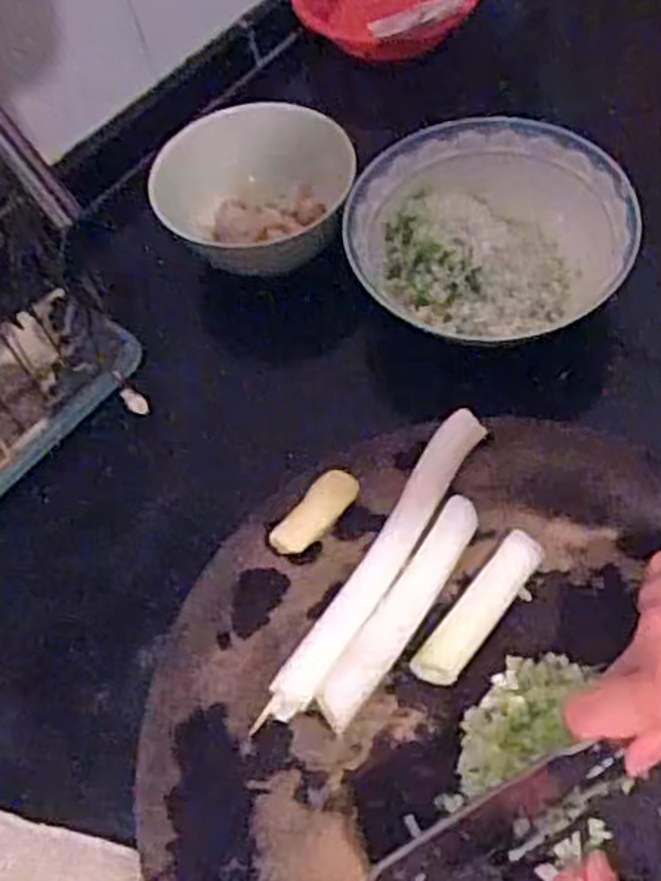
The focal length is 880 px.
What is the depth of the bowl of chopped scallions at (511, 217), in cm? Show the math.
Edge pixels: (342, 230), (643, 230)
Real size ≈ 21.8 cm
Apparent size = 643 - 342 = 301 px
Depth = focal length · real size / apparent size = 880 · 21.8 / 301 = 63.7 cm
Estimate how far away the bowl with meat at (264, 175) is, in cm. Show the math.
Edge pixels: (147, 180), (355, 180)
Real size ≈ 15.9 cm
Apparent size = 355 - 147 = 208 px
Depth = focal length · real size / apparent size = 880 · 15.9 / 208 = 67.3 cm
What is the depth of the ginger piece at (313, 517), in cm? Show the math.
Edge pixels: (350, 473), (278, 554)
Real size ≈ 6.3 cm
Apparent size = √((350 - 278)² + (554 - 473)²) = 108 px
Depth = focal length · real size / apparent size = 880 · 6.3 / 108 = 51.3 cm
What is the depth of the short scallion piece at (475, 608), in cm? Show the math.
Edge pixels: (532, 537), (424, 682)
Real size ≈ 9.8 cm
Apparent size = √((532 - 424)² + (682 - 537)²) = 181 px
Depth = focal length · real size / apparent size = 880 · 9.8 / 181 = 47.6 cm
